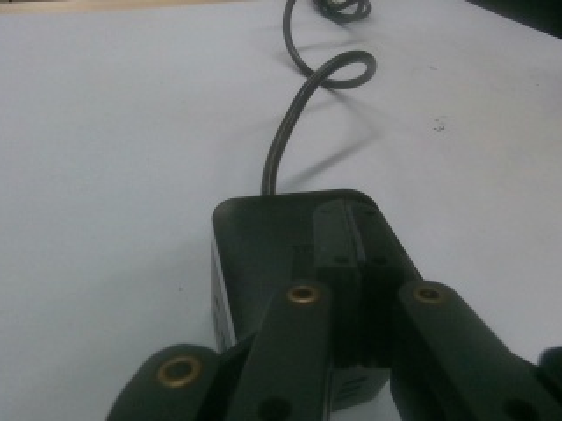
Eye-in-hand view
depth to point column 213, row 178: 0.222 meters
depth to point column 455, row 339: 0.059 meters
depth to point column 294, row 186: 0.226 meters
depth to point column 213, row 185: 0.218 meters
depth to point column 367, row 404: 0.133 meters
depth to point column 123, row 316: 0.156 meters
